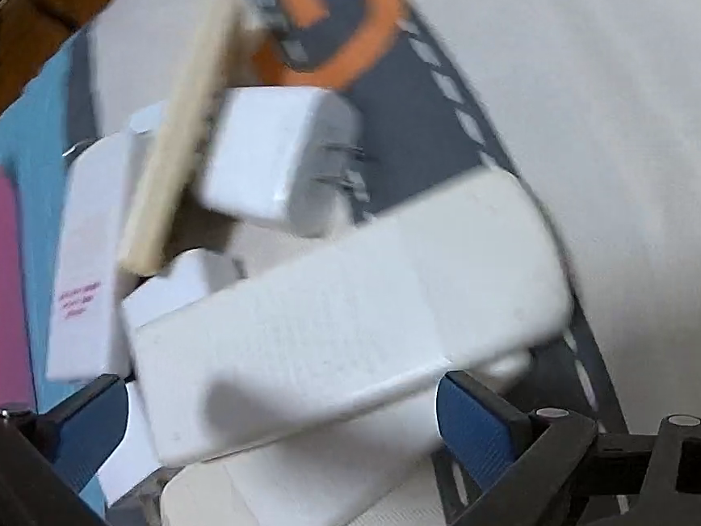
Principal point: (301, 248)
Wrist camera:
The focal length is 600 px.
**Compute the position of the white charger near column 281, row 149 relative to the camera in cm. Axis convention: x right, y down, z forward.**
(0.0, -3.4, 20.9)

